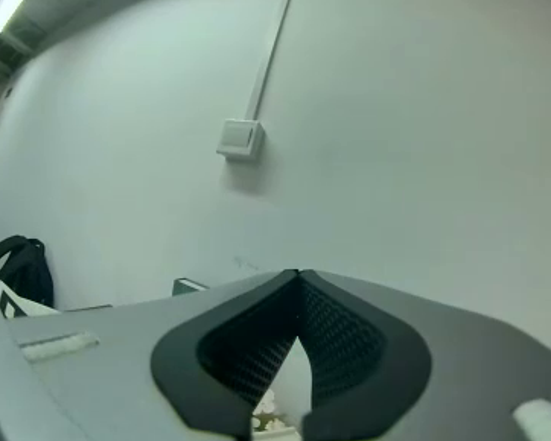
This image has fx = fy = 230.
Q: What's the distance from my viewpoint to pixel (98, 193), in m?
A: 0.68 m.
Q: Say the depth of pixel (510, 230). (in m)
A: 0.33 m.
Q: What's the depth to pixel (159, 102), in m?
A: 0.64 m.
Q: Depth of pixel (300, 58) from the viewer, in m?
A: 0.49 m.
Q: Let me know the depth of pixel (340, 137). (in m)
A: 0.45 m.
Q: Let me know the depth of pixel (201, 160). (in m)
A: 0.56 m.
